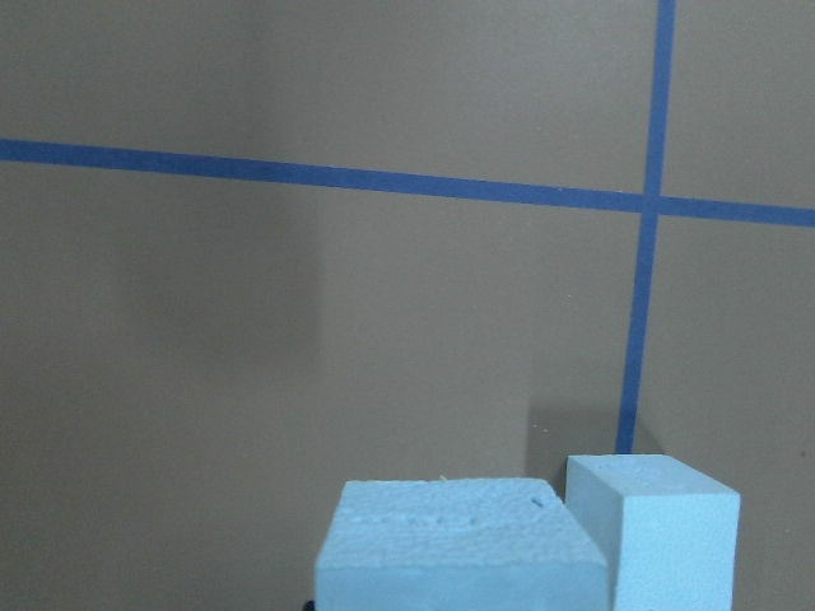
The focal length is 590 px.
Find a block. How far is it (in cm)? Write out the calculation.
Pixel: (451, 544)
Edges: (324, 544), (595, 544)
Size in pixels = 595 − 324 = 271 px
Real size ≈ 4.9 cm
Distance from the camera = focal length × real size ÷ size in pixels = 590 × 4.9 ÷ 271 = 10.7 cm
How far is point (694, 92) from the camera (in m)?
0.319
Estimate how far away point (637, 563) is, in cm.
26.5
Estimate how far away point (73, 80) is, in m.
0.279
